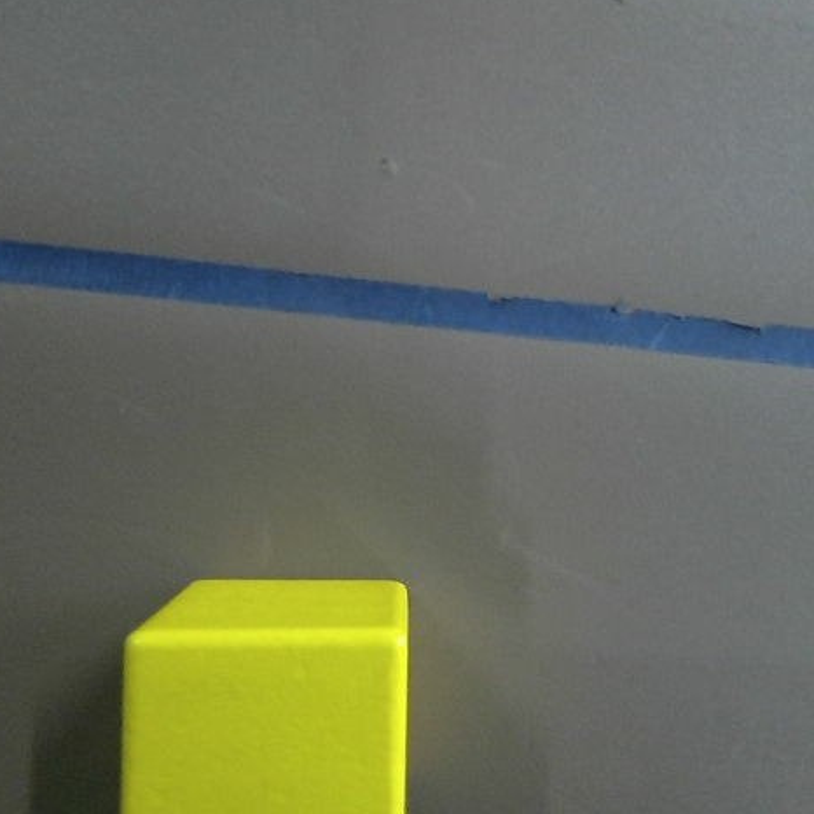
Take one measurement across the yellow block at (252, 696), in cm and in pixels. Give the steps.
Actual span ≈ 4.9 cm
Edge pixels: (124, 696), (406, 696)
Apparent span = 406 - 124 = 282 px
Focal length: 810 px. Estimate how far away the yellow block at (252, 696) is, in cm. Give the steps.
Distance from the camera = focal length × actual span / apparent span = 810 × 4.9 / 282 = 14.1 cm
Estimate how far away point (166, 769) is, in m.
0.143
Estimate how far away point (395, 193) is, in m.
0.197
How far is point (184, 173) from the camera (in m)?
0.192
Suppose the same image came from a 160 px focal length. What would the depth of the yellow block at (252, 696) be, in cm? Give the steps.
Distance from the camera = focal length × actual span / apparent span = 160 × 4.9 / 282 = 2.8 cm
